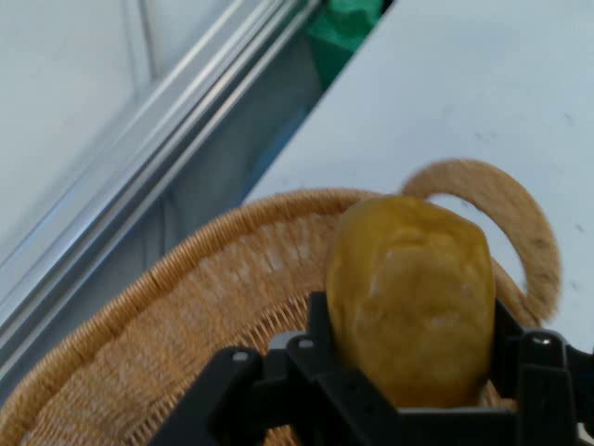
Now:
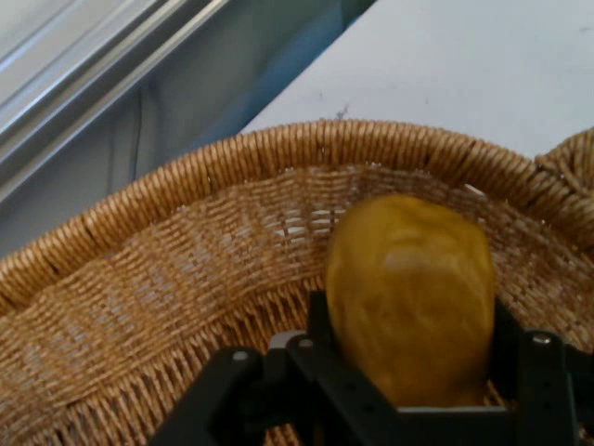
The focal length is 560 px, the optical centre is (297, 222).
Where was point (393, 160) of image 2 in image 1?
[326, 210]
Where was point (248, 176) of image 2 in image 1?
[242, 234]
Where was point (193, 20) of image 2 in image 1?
[193, 145]
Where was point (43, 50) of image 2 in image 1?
[93, 182]
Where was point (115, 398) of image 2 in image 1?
[178, 393]
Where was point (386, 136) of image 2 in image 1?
[319, 196]
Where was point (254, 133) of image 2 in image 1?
[241, 208]
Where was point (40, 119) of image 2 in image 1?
[98, 228]
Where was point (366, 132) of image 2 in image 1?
[307, 196]
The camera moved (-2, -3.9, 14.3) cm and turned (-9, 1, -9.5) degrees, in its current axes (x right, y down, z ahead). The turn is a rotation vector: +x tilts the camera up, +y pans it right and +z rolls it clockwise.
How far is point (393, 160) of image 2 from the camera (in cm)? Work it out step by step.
In image 1: (326, 210)
Lens distortion: small
With the camera's turn undone = (326, 210) rotated by (9, -1, 9.5) degrees = (326, 126)
Disparity in x = 326 - 393 = -67 px
Pixels from centre = 326 - 297 = 29 px
Depth = (focal length * move right - pixels from centre * move ahead) / disparity = (560 * (-2) - 29 * 14.3) / (-67) = (-1120 - 414.7) / (-67) = -1534.7 / (-67) = 22.9 cm
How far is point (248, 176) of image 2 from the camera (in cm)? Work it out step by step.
In image 1: (242, 234)
Lens distortion: small
With the camera's turn undone = (242, 234) rotated by (9, -1, 9.5) degrees = (238, 136)
Disparity in y = 136 - 176 = -40 px
Pixels from centre = 136 - 222 = -86 px
Depth = (focal length * move down - pixels from centre * move ahead) / disparity = (560 * (-3.9) - (-86) * 14.3) / (-40) = (-2184 - (-1229.8)) / (-40) = -954.2 / (-40) = 23.9 cm
